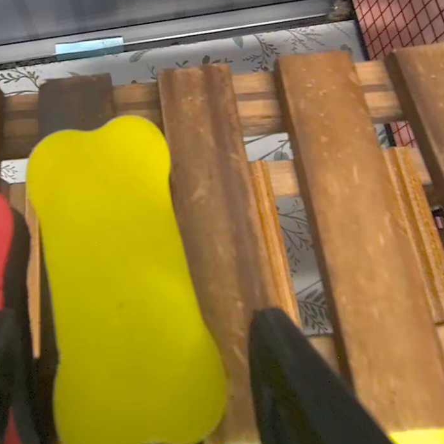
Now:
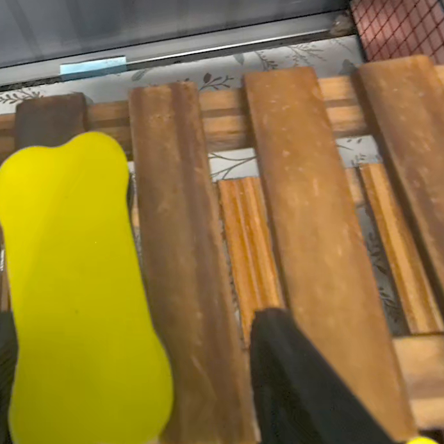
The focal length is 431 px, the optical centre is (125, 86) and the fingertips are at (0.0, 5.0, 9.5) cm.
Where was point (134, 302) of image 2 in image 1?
[181, 292]
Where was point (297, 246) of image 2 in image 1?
[338, 235]
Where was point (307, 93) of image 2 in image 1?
[344, 78]
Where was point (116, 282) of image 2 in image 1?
[162, 271]
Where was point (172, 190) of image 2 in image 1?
[208, 176]
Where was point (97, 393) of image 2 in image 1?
[150, 390]
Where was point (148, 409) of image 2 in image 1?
[201, 403]
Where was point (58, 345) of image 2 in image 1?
[104, 339]
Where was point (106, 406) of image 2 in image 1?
[156, 401]
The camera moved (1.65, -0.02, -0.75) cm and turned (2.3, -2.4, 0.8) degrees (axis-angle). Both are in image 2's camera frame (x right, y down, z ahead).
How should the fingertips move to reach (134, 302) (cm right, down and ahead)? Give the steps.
In image 1: (181, 292)
Lens distortion: small
Corrected for the turn = (181, 292) rotated by (-2.3, 2.4, -0.8) degrees = (204, 314)
Shift in x = 204 - 134 = 70 px
Pixels from centre = 204 - 125 = 79 px
Depth = (focal length * move right - pixels from centre * move ahead) / shift = (431 * 1.65 - 79 * (-0.75)) / 70 = (711.15 - (-59.25)) / 70 = 770.4 / 70 = 11.0 cm
Right of the camera ~ 0.2 cm
Down from the camera ~ 5.2 cm
From the fingertips = (right, down, depth) - fingertips = (0.2, 5.2, 11.0) - (0.0, 5.0, 9.5) = (0.2, 0.2, 1.5) cm
Would closing now pinch that exact spot? maybe
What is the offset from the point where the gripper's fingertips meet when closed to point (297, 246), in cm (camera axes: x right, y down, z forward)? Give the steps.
In image 1: (338, 235)
Lens distortion: small
Corrected for the turn = (338, 235) rotated by (-2.3, 2.4, -0.8) degrees = (367, 255)
Shift in x = 367 - 297 = 70 px
Pixels from centre = 367 - 125 = 242 px
Depth = (focal length * move right - pixels from centre * move ahead) / shift = (431 * 1.65 - 242 * (-0.75)) / 70 = (711.15 - (-181.5)) / 70 = 892.65 / 70 = 12.8 cm
Right of the camera ~ 5.1 cm
Down from the camera ~ 4.5 cm
From the fingertips = (right, down, depth) - fingertips = (5.1, 4.5, 12.8) - (0.0, 5.0, 9.5) = (5.1, -0.5, 3.3) cm
Would closing now pinch that exact spot? no
